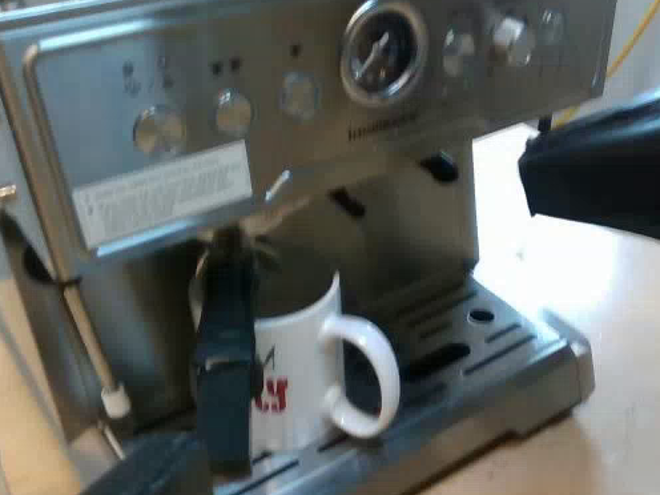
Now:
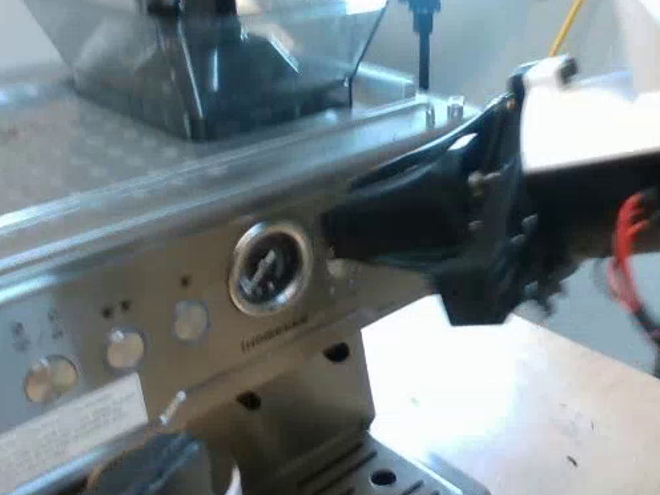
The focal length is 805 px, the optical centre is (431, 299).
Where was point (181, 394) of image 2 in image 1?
[286, 173]
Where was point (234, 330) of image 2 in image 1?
[343, 115]
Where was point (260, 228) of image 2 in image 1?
[375, 3]
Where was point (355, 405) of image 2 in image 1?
[460, 240]
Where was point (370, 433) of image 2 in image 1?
[472, 276]
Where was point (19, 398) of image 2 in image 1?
[127, 144]
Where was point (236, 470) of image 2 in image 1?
[336, 275]
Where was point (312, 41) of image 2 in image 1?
out of view
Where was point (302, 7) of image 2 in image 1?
out of view
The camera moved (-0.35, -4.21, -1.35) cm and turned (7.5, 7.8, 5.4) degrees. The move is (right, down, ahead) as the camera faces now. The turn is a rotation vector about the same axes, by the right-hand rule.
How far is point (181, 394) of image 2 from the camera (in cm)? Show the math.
Match in image 1: (286, 173)
Lens distortion: small
Without the rotation = (286, 173) rotated by (-7.5, -7.8, -5.4) degrees = (165, 297)
Parallax in y = 297 - 394 = -97 px
Pixels from centre = 297 - 299 = -2 px
Depth = (focal length * move down - pixels from centre * move ahead) / parallax = (805 * (-4.21) - (-2) * (-1.35)) / (-97) = (-3389.05 - 2.7) / (-97) = -3391.75 / (-97) = 35.0 cm
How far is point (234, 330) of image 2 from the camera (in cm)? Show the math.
Match in image 1: (343, 115)
Lens distortion: small
Without the rotation = (343, 115) rotated by (-7.5, -7.8, -5.4) degrees = (220, 234)
Parallax in y = 234 - 330 = -96 px
Pixels from centre = 234 - 299 = -65 px
Depth = (focal length * move down - pixels from centre * move ahead) / parallax = (805 * (-4.21) - (-65) * (-1.35)) / (-96) = (-3389.05 - 87.75) / (-96) = -3476.8 / (-96) = 36.2 cm
